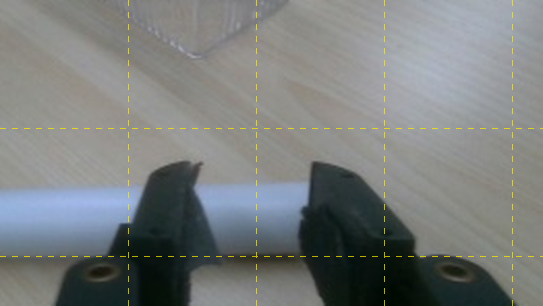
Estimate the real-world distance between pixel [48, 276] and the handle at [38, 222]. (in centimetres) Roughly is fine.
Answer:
2cm
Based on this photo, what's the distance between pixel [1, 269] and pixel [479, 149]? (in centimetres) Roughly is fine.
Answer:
21cm
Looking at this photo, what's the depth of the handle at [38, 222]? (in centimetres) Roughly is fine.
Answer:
15cm
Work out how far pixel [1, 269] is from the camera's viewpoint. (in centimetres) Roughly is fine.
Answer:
15cm
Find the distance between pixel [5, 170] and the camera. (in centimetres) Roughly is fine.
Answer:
18cm
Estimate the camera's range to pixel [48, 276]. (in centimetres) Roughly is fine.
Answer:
15cm
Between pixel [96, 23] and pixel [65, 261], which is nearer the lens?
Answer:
pixel [65, 261]
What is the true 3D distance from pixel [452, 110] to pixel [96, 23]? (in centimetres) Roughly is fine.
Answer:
19cm
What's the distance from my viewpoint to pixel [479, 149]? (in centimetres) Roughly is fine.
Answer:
22cm
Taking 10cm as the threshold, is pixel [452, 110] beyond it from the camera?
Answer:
yes
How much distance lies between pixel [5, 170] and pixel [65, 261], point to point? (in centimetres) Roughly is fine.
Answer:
5cm
